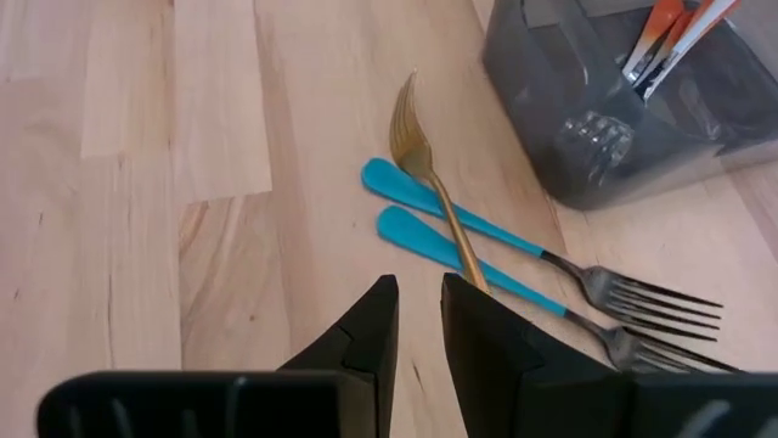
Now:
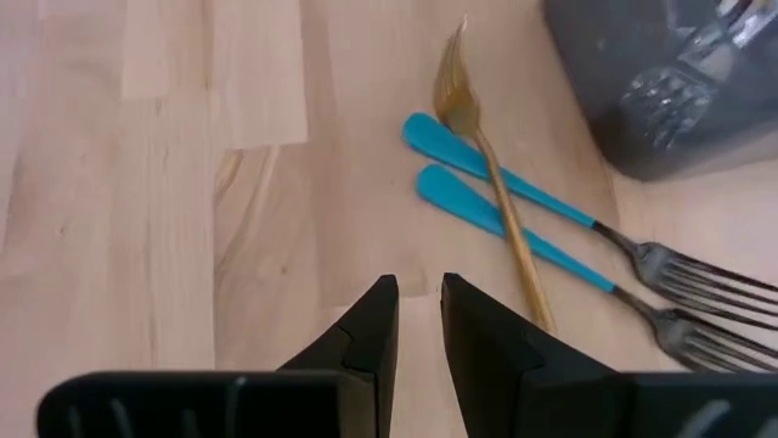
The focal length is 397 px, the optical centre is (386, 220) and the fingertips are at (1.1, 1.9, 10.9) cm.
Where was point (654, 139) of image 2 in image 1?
[589, 172]
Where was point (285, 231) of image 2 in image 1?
[251, 279]
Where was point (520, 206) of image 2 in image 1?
[474, 240]
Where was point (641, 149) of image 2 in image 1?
[578, 182]
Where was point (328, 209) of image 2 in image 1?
[294, 255]
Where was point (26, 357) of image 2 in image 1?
out of view
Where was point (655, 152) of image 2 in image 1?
[591, 184]
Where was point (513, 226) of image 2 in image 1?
[469, 259]
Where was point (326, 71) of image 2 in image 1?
[287, 123]
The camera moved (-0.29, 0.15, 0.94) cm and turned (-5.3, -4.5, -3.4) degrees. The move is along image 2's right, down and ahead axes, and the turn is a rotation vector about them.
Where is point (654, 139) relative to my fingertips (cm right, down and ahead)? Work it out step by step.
In image 1: (589, 172)
Lens distortion: small, but there's too little parallax to triangulate reliably
Depth by eye ~ 17.6 cm
Right of the camera = (x - centre x) * depth / focal length = (654 - 386) * 17.6 / 397 = 11.9 cm
Down from the camera = (y - centre y) * depth / focal length = (139 - 220) * 17.6 / 397 = -3.6 cm
Offset = (right, down, depth) - fingertips = (11.9, -3.6, 17.6) - (1.1, 1.9, 10.9) = (10.8, -5.5, 6.7) cm
Between the fingers? no
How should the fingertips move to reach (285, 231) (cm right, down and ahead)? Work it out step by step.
In image 1: (251, 279)
Lens distortion: small
Without the rotation = (251, 279) rotated by (5.3, 4.5, 3.4) degrees = (284, 234)
Shift in y = 234 - 231 = 3 px, too small to triangulate
Depth by eye ~ 17.9 cm
Right of the camera = (x - centre x) * depth / focal length = (285 - 386) * 17.9 / 397 = -4.6 cm
Down from the camera = (y - centre y) * depth / focal length = (231 - 220) * 17.9 / 397 = 0.5 cm
Offset = (right, down, depth) - fingertips = (-4.6, 0.5, 17.9) - (1.1, 1.9, 10.9) = (-5.7, -1.4, 7.0) cm
Between the fingers? no
